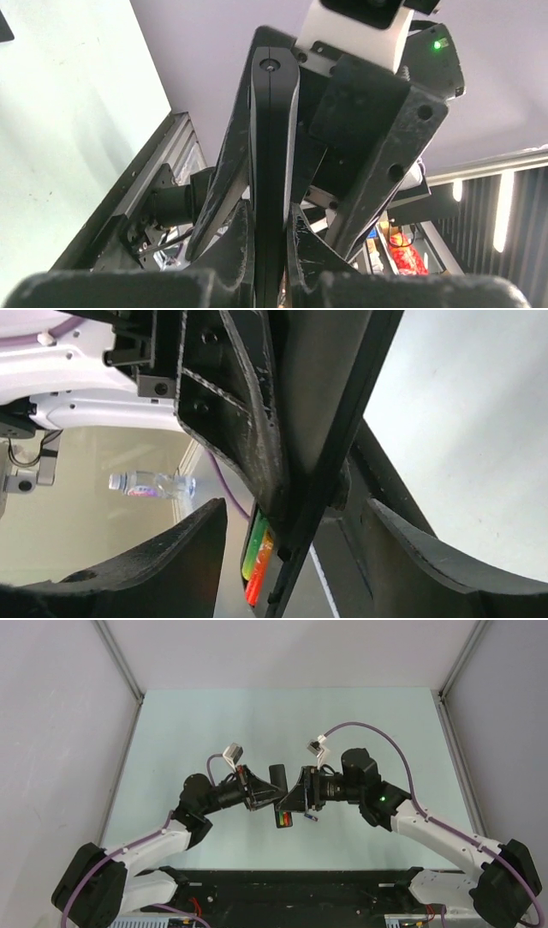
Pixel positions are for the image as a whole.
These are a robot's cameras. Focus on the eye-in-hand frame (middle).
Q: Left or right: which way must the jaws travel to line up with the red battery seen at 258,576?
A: left
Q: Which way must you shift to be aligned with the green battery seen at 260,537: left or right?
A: left
